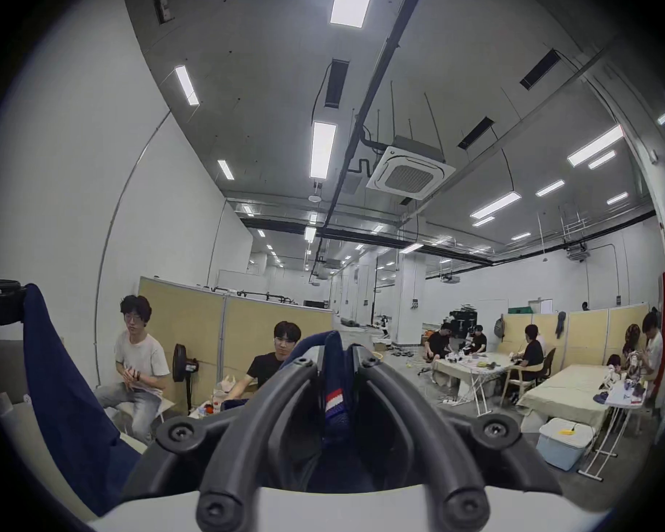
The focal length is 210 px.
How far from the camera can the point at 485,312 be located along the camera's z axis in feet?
17.02

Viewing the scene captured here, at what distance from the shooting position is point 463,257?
725.9 centimetres

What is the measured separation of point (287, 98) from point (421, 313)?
801.8 centimetres

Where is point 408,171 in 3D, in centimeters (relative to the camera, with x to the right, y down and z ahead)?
(105.2, -131.7, 257.4)

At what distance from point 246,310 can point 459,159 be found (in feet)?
19.00

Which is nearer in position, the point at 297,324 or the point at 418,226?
the point at 297,324

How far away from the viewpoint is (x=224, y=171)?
19.571ft

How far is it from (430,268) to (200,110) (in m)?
9.53

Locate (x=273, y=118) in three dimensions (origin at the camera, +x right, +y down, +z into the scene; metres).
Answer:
(-1.403, -3.446, 3.936)

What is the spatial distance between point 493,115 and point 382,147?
125.62 inches

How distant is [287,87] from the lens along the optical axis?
3076 millimetres

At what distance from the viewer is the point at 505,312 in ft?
13.94

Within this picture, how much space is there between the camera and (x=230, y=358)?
5.331 feet

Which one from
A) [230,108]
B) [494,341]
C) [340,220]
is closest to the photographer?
[230,108]

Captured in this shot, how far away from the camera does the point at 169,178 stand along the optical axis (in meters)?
1.76

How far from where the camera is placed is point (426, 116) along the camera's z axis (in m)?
3.32

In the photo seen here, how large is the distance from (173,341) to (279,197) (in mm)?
6447

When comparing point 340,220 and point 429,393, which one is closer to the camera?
point 429,393

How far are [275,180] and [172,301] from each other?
585.5cm

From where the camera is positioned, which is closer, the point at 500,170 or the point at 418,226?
the point at 500,170

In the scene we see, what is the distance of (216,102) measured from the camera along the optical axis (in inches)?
128.82

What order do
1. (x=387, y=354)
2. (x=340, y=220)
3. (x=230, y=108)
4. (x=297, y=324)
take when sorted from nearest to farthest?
1. (x=297, y=324)
2. (x=230, y=108)
3. (x=387, y=354)
4. (x=340, y=220)

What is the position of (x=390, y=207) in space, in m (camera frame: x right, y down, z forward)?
(2.190, -2.200, 7.412)
